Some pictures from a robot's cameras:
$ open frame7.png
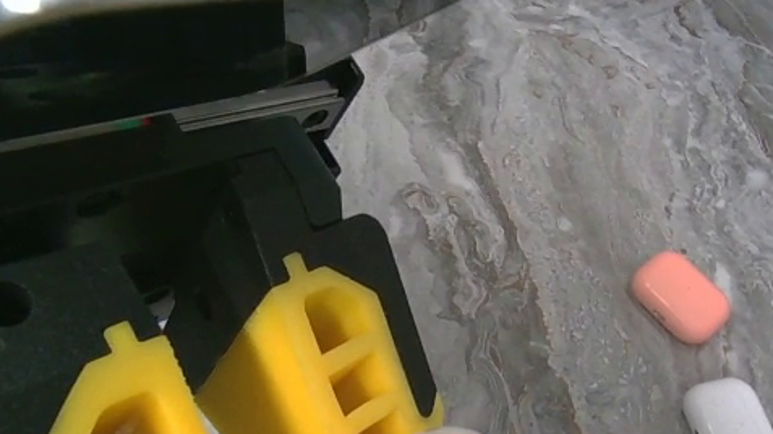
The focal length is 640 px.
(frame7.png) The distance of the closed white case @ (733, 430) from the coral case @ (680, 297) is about 8.6 cm.
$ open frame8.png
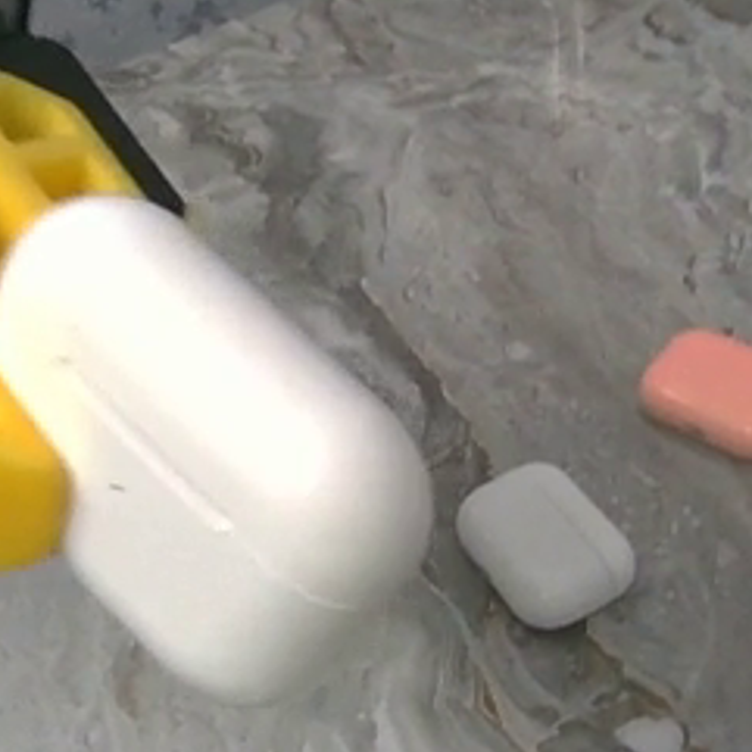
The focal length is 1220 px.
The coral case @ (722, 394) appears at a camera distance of 44.2 cm.
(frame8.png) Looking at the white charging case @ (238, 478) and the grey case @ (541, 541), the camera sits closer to the white charging case.
